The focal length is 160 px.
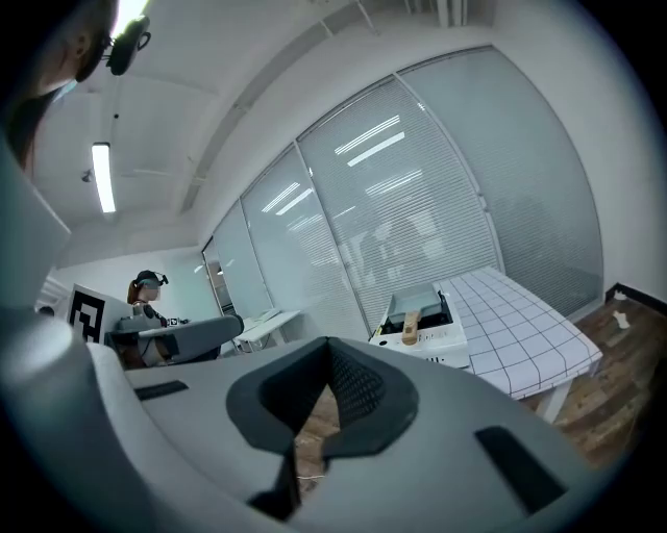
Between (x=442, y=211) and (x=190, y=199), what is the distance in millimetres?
4164

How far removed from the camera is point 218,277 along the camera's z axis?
8.965ft

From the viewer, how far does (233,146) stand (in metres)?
1.748

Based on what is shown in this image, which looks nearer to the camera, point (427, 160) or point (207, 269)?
point (427, 160)

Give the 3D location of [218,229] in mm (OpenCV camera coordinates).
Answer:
(-1846, -544, 2218)

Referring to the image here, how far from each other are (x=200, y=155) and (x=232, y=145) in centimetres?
62.3

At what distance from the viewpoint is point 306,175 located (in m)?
1.277

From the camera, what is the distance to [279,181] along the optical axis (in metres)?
1.447

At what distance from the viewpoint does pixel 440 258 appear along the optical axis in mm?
884

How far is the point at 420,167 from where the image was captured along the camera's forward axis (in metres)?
0.840

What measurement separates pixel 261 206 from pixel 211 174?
171.8 centimetres

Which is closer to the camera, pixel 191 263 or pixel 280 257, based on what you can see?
pixel 280 257

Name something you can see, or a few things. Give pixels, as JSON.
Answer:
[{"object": "pan", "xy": [422, 303]}]

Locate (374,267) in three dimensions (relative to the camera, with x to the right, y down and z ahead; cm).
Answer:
(31.6, 3.1, 113.2)

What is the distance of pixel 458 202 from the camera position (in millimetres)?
768

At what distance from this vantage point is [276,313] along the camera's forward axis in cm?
169.4

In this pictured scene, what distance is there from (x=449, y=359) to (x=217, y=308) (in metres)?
3.912

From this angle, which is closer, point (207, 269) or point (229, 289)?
point (229, 289)
